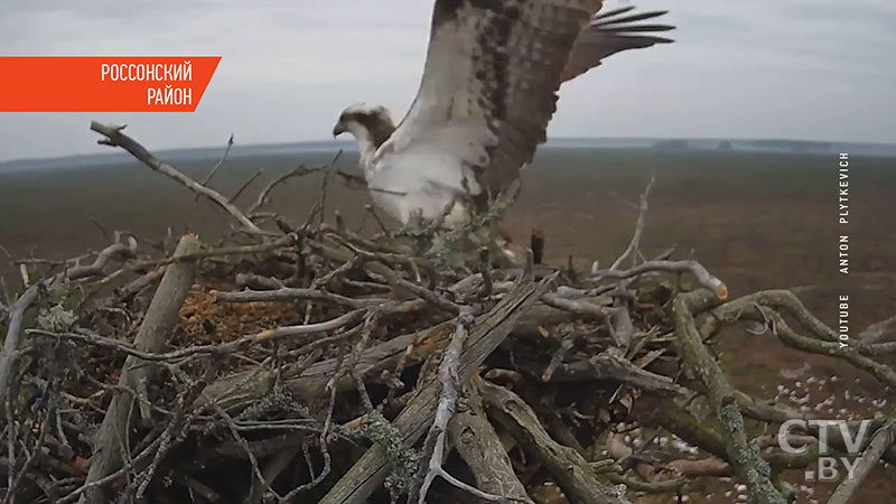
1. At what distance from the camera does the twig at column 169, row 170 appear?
177.0 cm, roughly.
